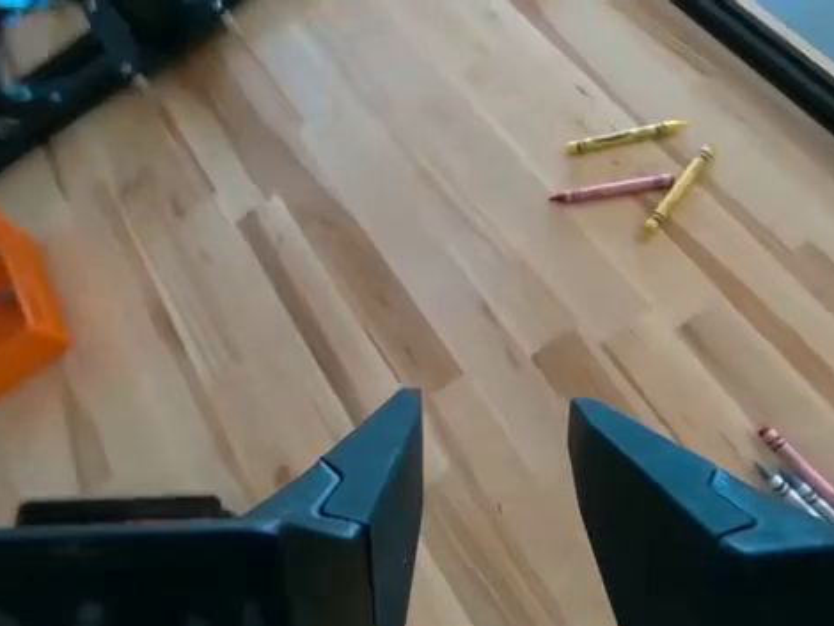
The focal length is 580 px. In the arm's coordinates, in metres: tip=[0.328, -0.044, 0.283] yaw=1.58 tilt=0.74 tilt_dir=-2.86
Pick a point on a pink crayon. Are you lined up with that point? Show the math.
Pink crayon: pixel (783, 449)
Where the gripper would land if lowered vertically: (577, 498)
Gap right in the picture ≈ 0.129 m
Gap up in the picture ≈ 0.028 m
Picture right, in the arm's axes = (cos(yaw), sin(yaw)) = (cos(1.58), sin(1.58)) = (-0.009, 1.000)
Picture up, in the arm's axes = (-sin(yaw), cos(yaw)) = (-1.000, -0.009)
Move = gap right × picture right + gap up × picture up = 0.129 × (-0.009, 1.000) + 0.028 × (-1.000, -0.009) = (-0.029, 0.129) m
Goal = tip + move = (0.328, -0.044) + (-0.029, 0.129) = (0.299, 0.085) m
Distance to move = √((-0.029)² + 0.129²) = 0.132 m
Lined up (within 0.02 m)? 0.132 ≥ 0.02, so no
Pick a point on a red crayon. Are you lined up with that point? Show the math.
Red crayon: pixel (641, 185)
Where the gripper would land if lowered vertically: (577, 498)
Gap right in the picture ≈ 0.061 m
Gap up in the picture ≈ 0.223 m
Picture right, in the arm's axes = (cos(yaw), sin(yaw)) = (cos(1.58), sin(1.58)) = (-0.009, 1.000)
Picture up, in the arm's axes = (-sin(yaw), cos(yaw)) = (-1.000, -0.009)
Move = gap right × picture right + gap up × picture up = 0.061 × (-0.009, 1.000) + 0.223 × (-1.000, -0.009) = (-0.224, 0.059) m
Goal = tip + move = (0.328, -0.044) + (-0.224, 0.059) = (0.104, 0.015) m
Distance to move = √((-0.224)² + 0.059²) = 0.232 m
Lined up (within 0.02 m)? 0.232 ≥ 0.02, so no
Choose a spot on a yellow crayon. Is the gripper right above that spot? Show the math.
Yellow crayon: pixel (652, 132)
Where the gripper would land if lowered vertically: (577, 498)
Gap right in the picture ≈ 0.074 m
Gap up in the picture ≈ 0.269 m
Picture right, in the arm's axes = (cos(yaw), sin(yaw)) = (cos(1.58), sin(1.58)) = (-0.009, 1.000)
Picture up, in the arm's axes = (-sin(yaw), cos(yaw)) = (-1.000, -0.009)
Move = gap right × picture right + gap up × picture up = 0.074 × (-0.009, 1.000) + 0.269 × (-1.000, -0.009) = (-0.270, 0.072) m
Goal = tip + move = (0.328, -0.044) + (-0.270, 0.072) = (0.058, 0.028) m
Distance to move = √((-0.270)² + 0.072²) = 0.279 m
Lined up (within 0.02 m)? 0.279 ≥ 0.02, so no
